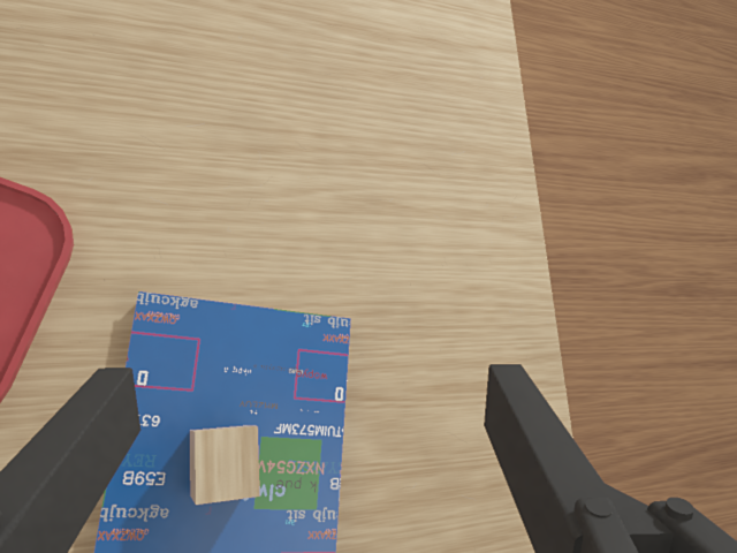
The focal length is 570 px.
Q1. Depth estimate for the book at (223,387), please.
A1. From the viewpoint of this photo, the book at (223,387) is 41.2 centimetres away.

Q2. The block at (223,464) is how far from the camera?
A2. The block at (223,464) has a depth from the camera of 35.6 centimetres.

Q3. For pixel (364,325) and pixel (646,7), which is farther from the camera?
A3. From the camera's viewpoint, the farther of pixel (364,325) and pixel (646,7) is pixel (646,7).

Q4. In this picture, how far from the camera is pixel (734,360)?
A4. In camera coordinates, pixel (734,360) has a depth of 175.4 centimetres.

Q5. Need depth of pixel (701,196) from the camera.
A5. Pixel (701,196) has a depth from the camera of 187.7 centimetres.

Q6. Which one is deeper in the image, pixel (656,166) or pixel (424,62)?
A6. Of pixel (424,62) and pixel (656,166), the one sitting further away is pixel (656,166).

